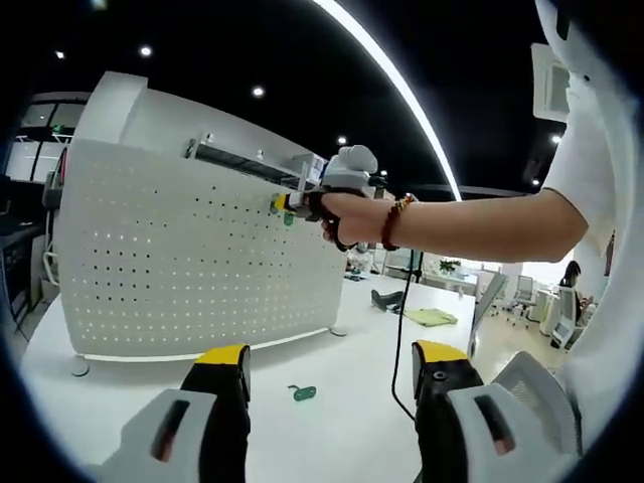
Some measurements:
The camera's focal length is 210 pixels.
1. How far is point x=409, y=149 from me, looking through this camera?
139.1 in.
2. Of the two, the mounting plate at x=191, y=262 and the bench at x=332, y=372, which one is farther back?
The bench.
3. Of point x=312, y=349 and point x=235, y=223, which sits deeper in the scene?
Point x=312, y=349.
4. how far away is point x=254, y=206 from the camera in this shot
15.4 in.
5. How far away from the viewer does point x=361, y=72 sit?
74.3 in.
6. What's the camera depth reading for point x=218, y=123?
89.3 in.
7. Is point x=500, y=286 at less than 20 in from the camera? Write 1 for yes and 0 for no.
0
